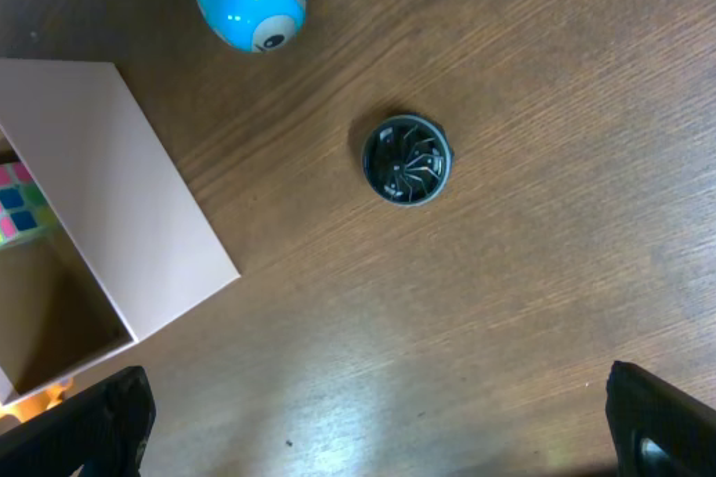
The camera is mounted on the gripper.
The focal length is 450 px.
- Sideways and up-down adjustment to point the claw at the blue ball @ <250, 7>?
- left: 6.2cm, up: 7.8cm
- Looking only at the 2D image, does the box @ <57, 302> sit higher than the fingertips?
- yes
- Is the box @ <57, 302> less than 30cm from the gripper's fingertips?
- no
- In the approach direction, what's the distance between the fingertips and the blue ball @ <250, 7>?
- 18.4cm
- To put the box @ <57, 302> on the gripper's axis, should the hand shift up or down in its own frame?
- down
